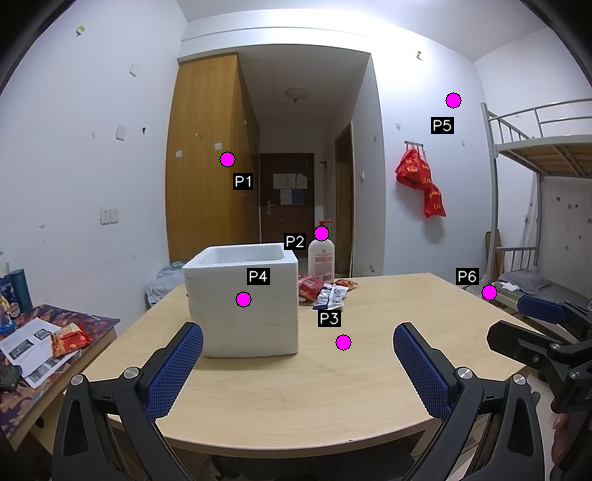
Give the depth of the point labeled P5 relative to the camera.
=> 1.542 metres
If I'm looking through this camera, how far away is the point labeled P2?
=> 0.663 metres
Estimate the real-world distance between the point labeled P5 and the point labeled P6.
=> 1.968 metres
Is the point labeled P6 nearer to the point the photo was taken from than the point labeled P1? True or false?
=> true
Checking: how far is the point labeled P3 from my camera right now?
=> 0.395 metres
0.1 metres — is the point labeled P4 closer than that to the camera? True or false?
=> false
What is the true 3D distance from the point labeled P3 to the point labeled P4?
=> 0.202 metres
